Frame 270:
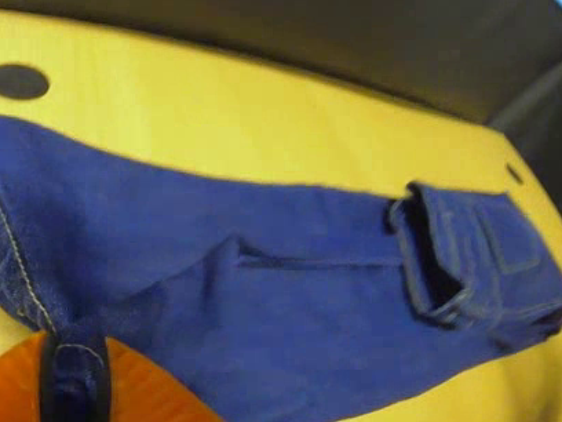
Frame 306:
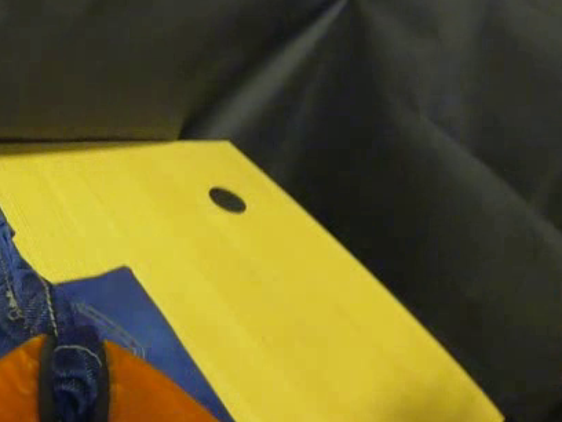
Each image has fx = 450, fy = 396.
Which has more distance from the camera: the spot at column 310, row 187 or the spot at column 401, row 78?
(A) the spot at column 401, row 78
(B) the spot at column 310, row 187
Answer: B
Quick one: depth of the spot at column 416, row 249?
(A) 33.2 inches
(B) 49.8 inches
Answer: A
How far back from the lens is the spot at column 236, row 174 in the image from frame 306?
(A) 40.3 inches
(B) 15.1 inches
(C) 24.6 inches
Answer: C
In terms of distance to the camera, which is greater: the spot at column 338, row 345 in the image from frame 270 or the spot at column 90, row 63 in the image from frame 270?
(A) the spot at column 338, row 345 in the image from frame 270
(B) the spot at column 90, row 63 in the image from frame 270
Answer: B
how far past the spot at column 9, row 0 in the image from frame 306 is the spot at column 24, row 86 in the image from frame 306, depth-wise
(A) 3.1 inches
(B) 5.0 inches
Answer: A
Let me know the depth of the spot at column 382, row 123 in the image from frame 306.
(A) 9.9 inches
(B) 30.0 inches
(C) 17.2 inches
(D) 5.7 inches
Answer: B
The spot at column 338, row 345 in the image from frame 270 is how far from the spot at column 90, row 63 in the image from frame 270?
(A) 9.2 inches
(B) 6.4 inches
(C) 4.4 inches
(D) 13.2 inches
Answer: D
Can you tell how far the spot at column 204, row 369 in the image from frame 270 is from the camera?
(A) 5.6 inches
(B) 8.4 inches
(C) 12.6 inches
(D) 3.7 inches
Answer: B
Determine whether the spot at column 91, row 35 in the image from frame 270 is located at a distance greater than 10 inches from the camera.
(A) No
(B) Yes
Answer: B
